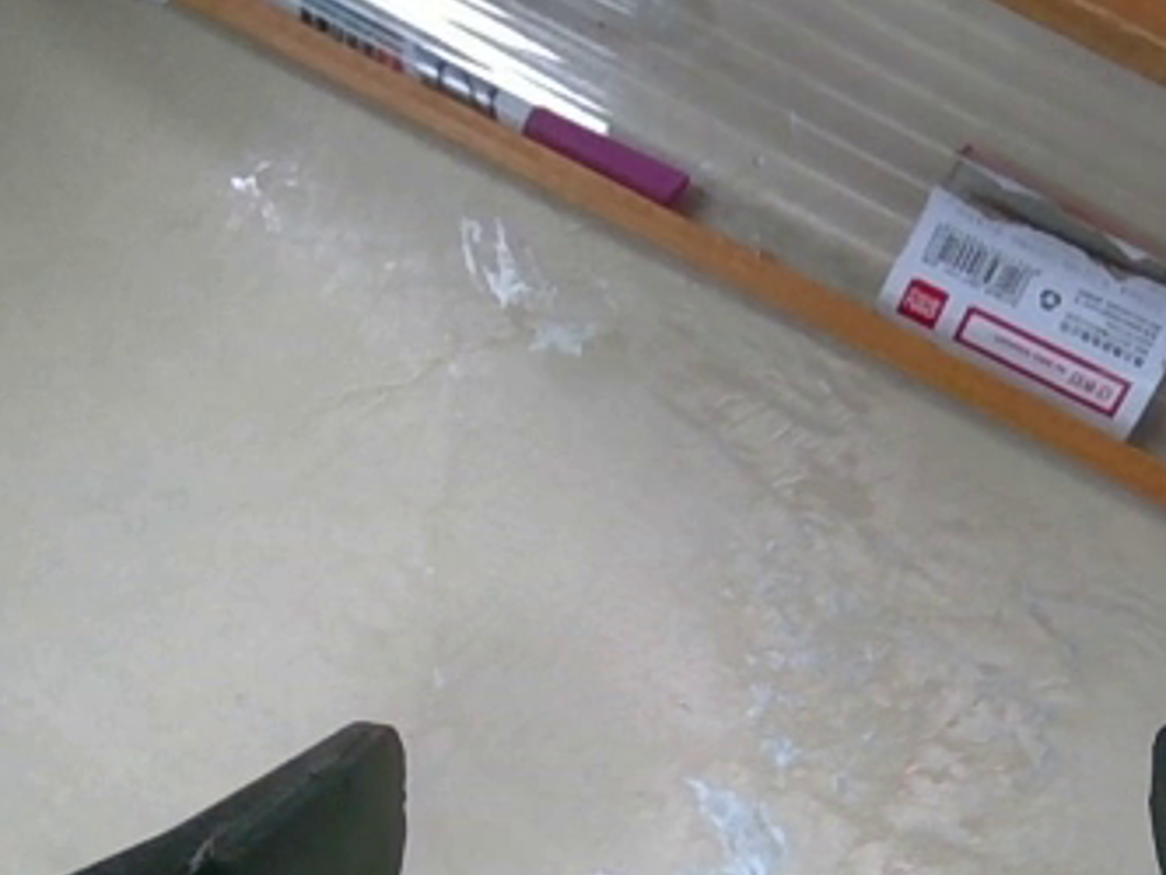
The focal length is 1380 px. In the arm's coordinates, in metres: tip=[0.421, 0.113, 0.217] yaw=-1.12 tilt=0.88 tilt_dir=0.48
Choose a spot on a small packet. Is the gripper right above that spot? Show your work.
Small packet: at (1045, 320)
Where the gripper would land: (816, 650)
Error right in the picture ≈ 0.055 m
Error up in the picture ≈ 0.079 m
Picture right, in the arm's axes = (cos(yaw), sin(yaw)) = (cos(-1.12), sin(-1.12)) = (0.436, -0.900)
Picture up, in the arm's axes = (-sin(yaw), cos(yaw)) = (0.900, 0.436)
Move = error right × picture right + error up × picture up = 0.055 × (0.436, -0.900) + 0.079 × (0.900, 0.436) = (0.095, -0.015) m
New position = tip + move = (0.421, 0.113) + (0.095, -0.015) = (0.516, 0.098) m
Distance to move = √(0.095² + (-0.015)²) = 0.096 m
Lined up (within 0.02 m)? 0.096 ≥ 0.02, so no
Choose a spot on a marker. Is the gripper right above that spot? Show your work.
Marker: at (442, 75)
Where the gripper would land: (816, 650)
Error right in the picture ≈ -0.091 m
Error up in the picture ≈ 0.144 m
Picture right, in the arm's axes = (cos(yaw), sin(yaw)) = (cos(-1.12), sin(-1.12)) = (0.436, -0.900)
Picture up, in the arm's axes = (-sin(yaw), cos(yaw)) = (0.900, 0.436)
Move = error right × picture right + error up × picture up = -0.091 × (0.436, -0.900) + 0.144 × (0.900, 0.436) = (0.090, 0.145) m
New position = tip + move = (0.421, 0.113) + (0.090, 0.145) = (0.511, 0.258) m
Distance to move = √(0.090² + 0.145²) = 0.171 m
Lined up (within 0.02 m)? 0.171 ≥ 0.02, so no
